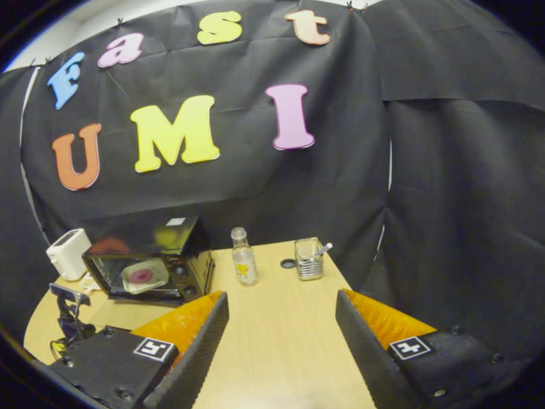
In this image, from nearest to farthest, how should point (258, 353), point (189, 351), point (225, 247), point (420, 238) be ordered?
point (189, 351) → point (258, 353) → point (420, 238) → point (225, 247)

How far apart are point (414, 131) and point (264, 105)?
0.63 metres

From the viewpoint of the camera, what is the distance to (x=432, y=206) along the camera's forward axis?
663 mm

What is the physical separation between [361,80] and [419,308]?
3.942 ft

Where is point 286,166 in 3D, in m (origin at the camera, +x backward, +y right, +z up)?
(-0.863, 0.054, 0.175)

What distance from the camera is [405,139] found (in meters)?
0.76

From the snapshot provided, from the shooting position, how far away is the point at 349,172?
88.7 cm

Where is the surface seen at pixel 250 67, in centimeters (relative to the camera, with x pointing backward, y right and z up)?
(-75.2, -9.9, 66.7)

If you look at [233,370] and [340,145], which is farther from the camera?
[340,145]

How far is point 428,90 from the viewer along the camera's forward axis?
559 mm

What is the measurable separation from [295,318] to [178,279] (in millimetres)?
310

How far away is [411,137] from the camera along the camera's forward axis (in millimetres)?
723

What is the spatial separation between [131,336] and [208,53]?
42.72 inches

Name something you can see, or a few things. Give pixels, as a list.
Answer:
- oven (147,260)

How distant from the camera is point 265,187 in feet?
2.88

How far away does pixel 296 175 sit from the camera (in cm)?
87.5

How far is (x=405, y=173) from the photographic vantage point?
2.594ft

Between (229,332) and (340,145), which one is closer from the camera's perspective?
(229,332)
